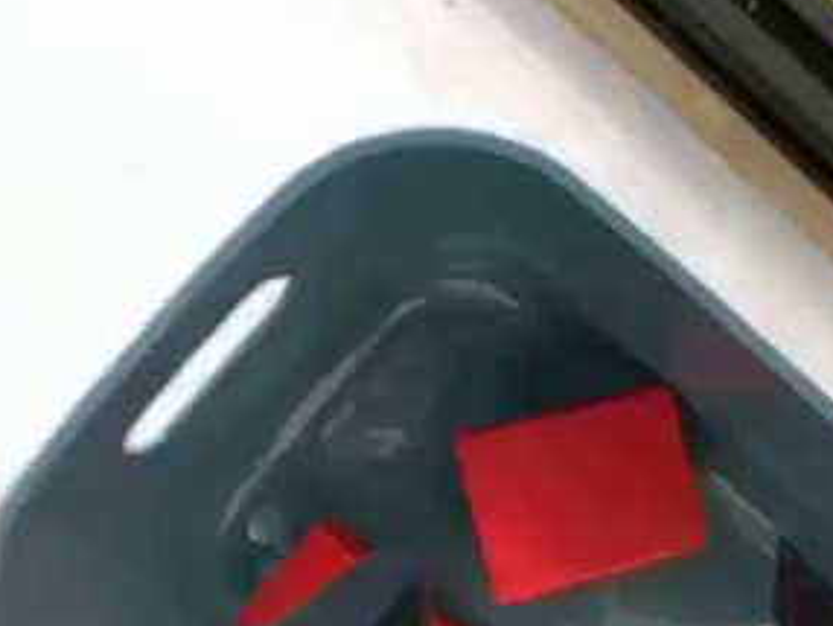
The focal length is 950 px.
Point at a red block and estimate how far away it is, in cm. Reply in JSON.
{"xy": [578, 476], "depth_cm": 16.2}
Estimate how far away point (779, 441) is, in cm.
16.0
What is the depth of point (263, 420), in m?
0.178
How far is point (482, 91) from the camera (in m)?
0.185
